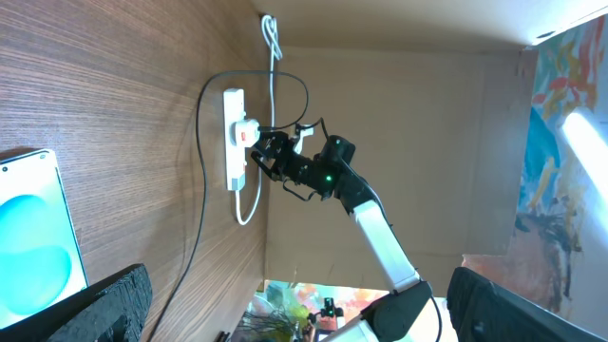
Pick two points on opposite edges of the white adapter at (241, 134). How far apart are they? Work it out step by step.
Real span ~ 20.2 cm
Edges: (240, 89), (243, 186)
Span in the image = sqrt((243 - 240)**2 + (186 - 89)**2) = 97 px
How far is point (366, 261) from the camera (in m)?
1.032
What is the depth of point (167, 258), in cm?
42.4
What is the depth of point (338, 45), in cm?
91.5
